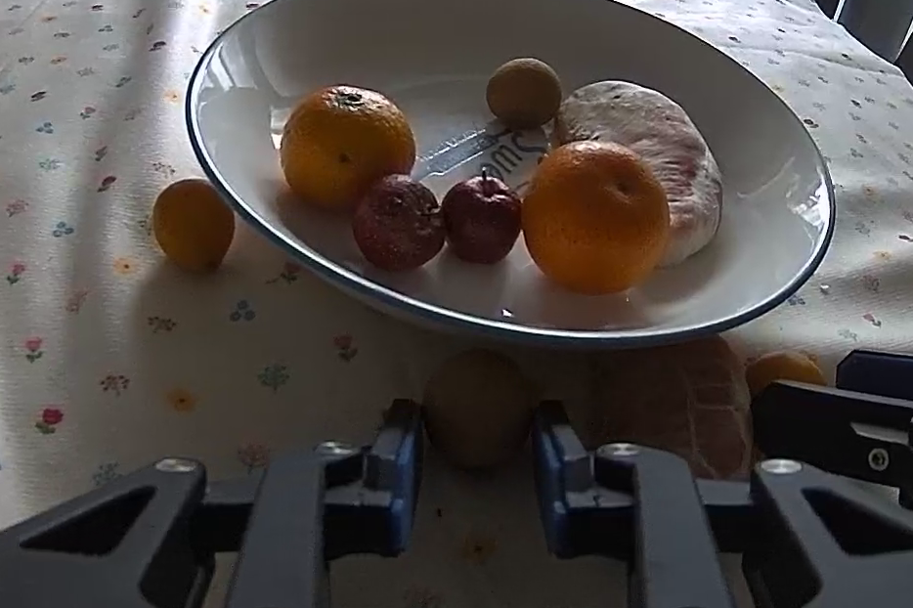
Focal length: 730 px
How much is the width of the small orange at (594, 207), in millimeters?
Answer: The true width of the small orange at (594, 207) is 40 millimetres.
Edge to edge, how wide is the brown round fruit at (399, 225), in millimeters?
Answer: In reality, the brown round fruit at (399, 225) is 25 millimetres wide.
Find the depth of the white bowl at (426, 40). I need it in millimeters.
Answer: The estimated depth of the white bowl at (426, 40) from the camera is 286 millimetres.
What's the depth to the small orange at (594, 207), in millimeters?
Answer: The small orange at (594, 207) lies at roughly 191 millimetres from the camera.
Any idea how far the brown round fruit at (399, 225) is from the small orange at (594, 207), in millimeters?
Answer: Measured in 3D, the distance from the brown round fruit at (399, 225) to the small orange at (594, 207) is 52 millimetres.
Work out how far the brown round fruit at (399, 225) is from the camera's viewpoint. I need it in millimeters.
Answer: The brown round fruit at (399, 225) has a depth from the camera of 195 millimetres.
